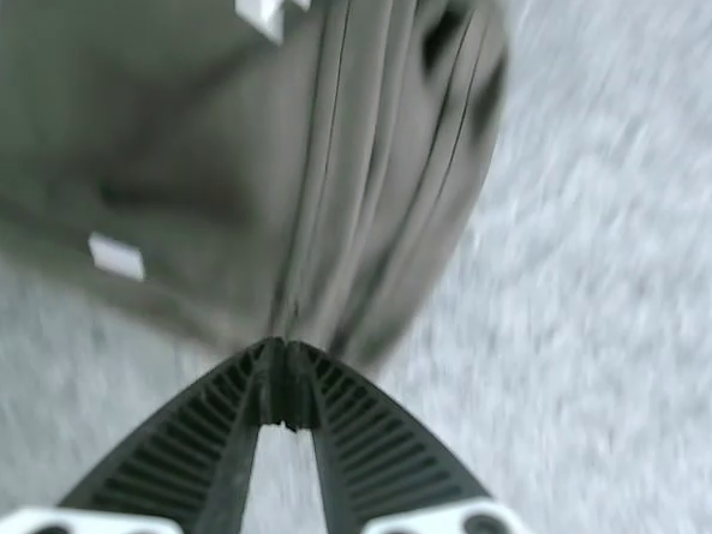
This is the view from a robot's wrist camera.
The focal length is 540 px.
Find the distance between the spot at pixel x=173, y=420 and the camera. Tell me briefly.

97 mm from the camera.

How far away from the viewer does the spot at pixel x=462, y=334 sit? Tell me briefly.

200 mm or so.

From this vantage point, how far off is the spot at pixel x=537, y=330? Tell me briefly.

About 200 mm from the camera.

